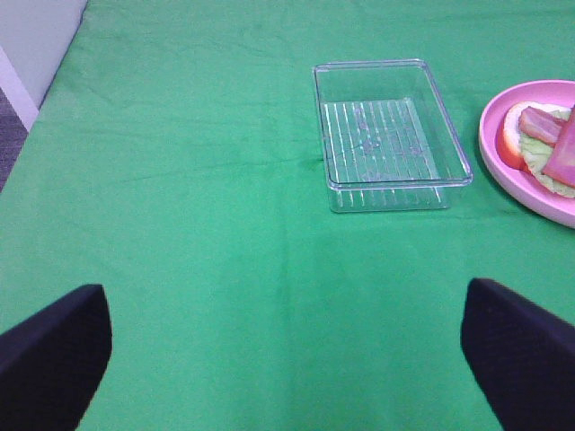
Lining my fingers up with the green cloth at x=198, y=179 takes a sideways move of 4 inches to the left.
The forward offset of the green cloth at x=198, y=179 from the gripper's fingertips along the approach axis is 14 inches.
